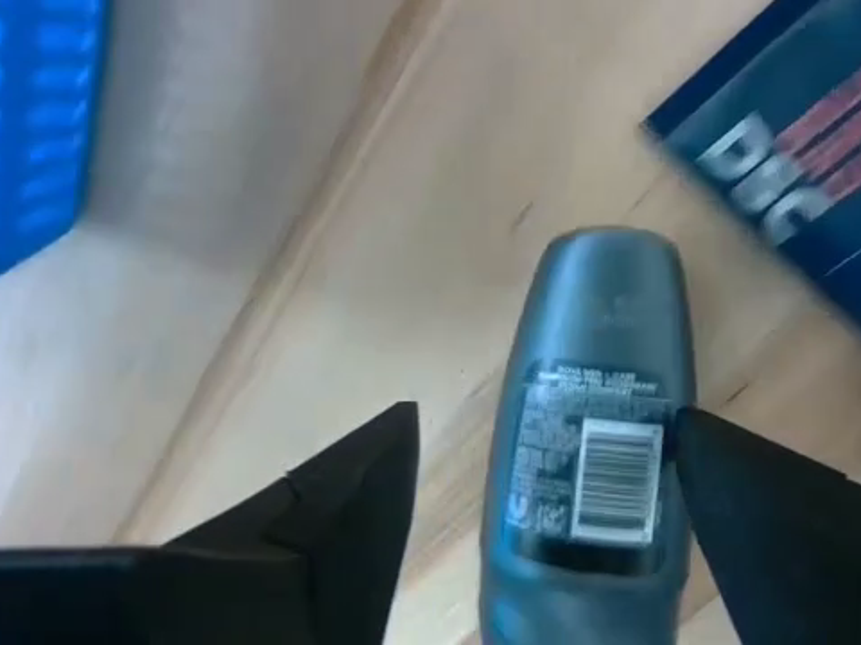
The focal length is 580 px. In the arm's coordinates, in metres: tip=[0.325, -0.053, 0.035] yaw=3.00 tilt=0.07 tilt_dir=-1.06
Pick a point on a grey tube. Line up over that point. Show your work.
Grey tube: at (592, 421)
Spot straight below the gripper: (548, 425)
Offset right in the image ≈ 0.009 m
Offset up in the image ≈ 0.001 m
Image right, in the arm's axes = (cos(yaw), sin(yaw)) = (cos(3.00), sin(3.00)) = (-0.990, 0.141)
Image up, in the arm's axes = (-sin(yaw), cos(yaw)) = (-0.141, -0.990)
Move = offset right × image right + offset up × image up = 0.009 × (-0.990, 0.141) + 0.001 × (-0.141, -0.990) = (-0.009, 0.000) m
Target = tip + move = (0.325, -0.053) + (-0.009, 0.000) = (0.316, -0.053) m
Length of the move = √((-0.009)² + 0.000²) = 0.009 m
Lined up to begin with (within 0.02 m)? 0.009 < 0.02, so yes
